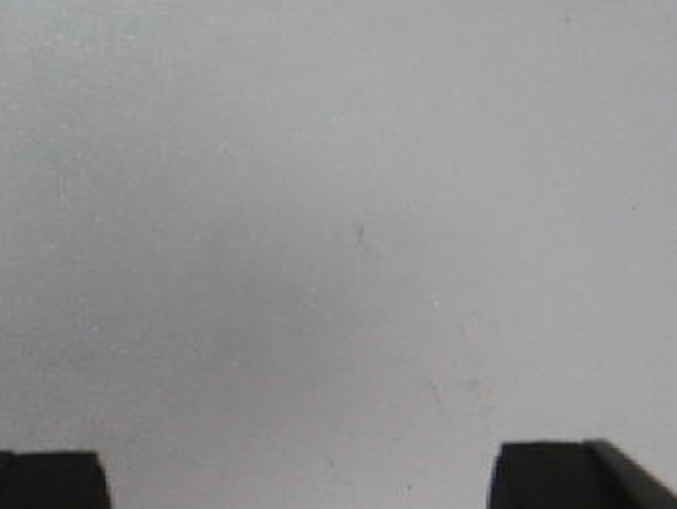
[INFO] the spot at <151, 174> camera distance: 33 cm.
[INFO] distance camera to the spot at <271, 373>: 32 cm.
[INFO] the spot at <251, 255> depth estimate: 33 cm.
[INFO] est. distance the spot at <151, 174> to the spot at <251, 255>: 4 cm.
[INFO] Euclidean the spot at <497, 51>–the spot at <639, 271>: 9 cm.
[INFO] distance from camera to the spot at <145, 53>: 34 cm.
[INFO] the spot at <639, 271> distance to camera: 34 cm.
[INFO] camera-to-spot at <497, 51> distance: 35 cm.
